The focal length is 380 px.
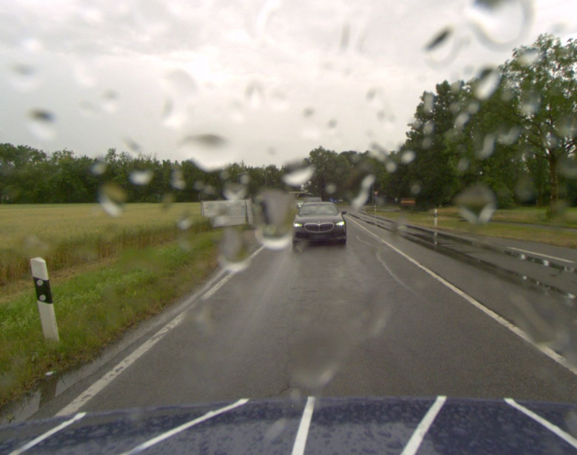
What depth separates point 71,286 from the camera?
896 cm

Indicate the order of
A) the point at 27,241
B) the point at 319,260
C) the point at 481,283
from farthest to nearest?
the point at 27,241 > the point at 319,260 > the point at 481,283

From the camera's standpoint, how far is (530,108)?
77.7ft

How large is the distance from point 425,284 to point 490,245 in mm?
7629

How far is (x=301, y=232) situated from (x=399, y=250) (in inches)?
127

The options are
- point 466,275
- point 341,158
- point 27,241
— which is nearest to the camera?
point 466,275

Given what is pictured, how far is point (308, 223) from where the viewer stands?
12978 mm

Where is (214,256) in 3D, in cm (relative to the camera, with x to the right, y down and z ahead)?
(-218, 86, 1187)

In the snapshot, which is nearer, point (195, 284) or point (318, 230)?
point (195, 284)

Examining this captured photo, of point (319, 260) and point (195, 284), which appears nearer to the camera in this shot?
point (195, 284)

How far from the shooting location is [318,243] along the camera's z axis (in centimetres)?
1422

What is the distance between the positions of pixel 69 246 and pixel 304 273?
707cm

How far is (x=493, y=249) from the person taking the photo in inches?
495

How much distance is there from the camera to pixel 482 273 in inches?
327

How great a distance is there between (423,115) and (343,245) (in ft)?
94.5

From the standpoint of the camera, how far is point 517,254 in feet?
36.2

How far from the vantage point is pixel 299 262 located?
34.0ft

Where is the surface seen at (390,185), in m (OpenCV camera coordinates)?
(15.00, -6.05, 54.28)

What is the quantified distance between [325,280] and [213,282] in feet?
7.71

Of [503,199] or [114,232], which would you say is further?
[503,199]

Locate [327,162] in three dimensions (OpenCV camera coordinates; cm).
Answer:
(829, -1316, 7664)

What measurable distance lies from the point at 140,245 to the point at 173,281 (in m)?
8.64

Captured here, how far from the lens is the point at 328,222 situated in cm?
1302
